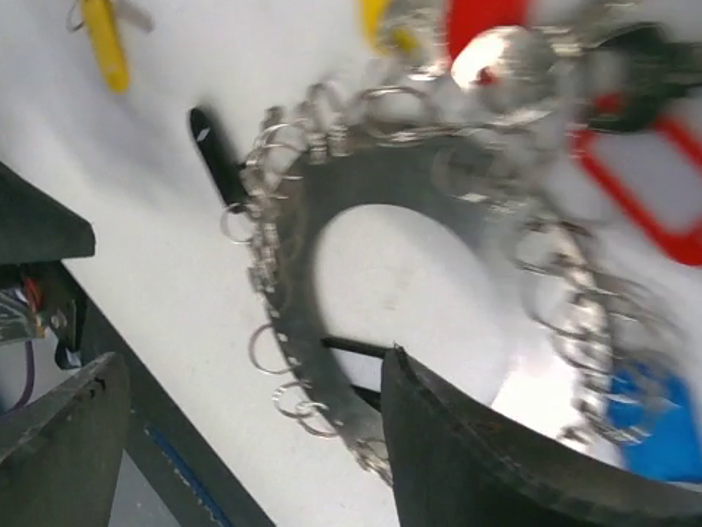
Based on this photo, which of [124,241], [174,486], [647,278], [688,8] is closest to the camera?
[688,8]

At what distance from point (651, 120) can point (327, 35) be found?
3.92 inches

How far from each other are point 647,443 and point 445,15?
132mm

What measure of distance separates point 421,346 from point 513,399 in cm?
3.6

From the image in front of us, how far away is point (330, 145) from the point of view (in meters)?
0.223

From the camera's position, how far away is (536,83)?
0.170 m

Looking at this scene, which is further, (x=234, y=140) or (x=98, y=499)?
(x=234, y=140)

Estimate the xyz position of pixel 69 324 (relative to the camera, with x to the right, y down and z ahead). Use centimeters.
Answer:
(-21.3, 4.5, 44.9)

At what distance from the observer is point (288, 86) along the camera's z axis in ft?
0.741

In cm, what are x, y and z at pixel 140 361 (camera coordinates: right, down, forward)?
(-13.9, 6.4, 39.9)

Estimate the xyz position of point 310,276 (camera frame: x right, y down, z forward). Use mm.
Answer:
(-18, 5, 254)

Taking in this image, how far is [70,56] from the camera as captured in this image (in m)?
0.315

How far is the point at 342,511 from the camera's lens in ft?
0.993

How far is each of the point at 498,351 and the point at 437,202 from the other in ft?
0.171

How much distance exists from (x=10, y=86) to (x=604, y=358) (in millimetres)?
374

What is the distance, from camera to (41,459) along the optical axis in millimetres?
83

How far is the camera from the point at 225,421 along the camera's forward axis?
1.145 ft

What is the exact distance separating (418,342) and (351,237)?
4.5 cm

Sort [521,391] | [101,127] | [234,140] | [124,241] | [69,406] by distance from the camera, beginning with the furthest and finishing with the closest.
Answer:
[124,241]
[101,127]
[234,140]
[521,391]
[69,406]

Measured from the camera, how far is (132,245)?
34.7 centimetres

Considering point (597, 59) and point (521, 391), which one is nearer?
point (597, 59)

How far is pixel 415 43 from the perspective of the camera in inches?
7.36

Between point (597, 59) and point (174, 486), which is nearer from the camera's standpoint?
point (597, 59)
